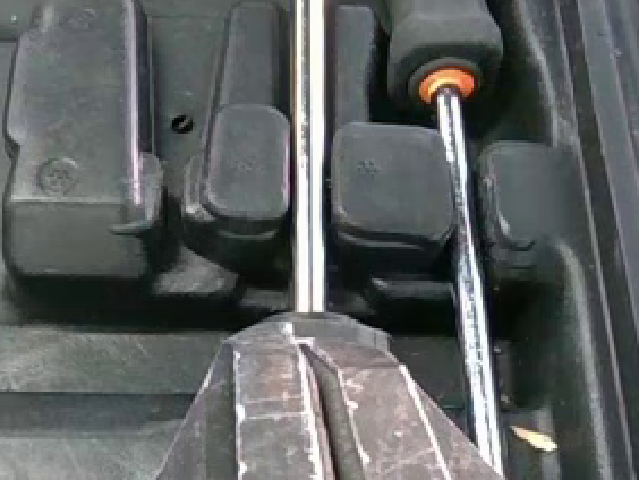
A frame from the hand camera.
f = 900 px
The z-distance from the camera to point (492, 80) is 14.2cm.
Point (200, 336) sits 12.6cm from the camera.
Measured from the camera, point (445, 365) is 12.5cm away.
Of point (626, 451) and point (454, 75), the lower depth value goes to point (626, 451).
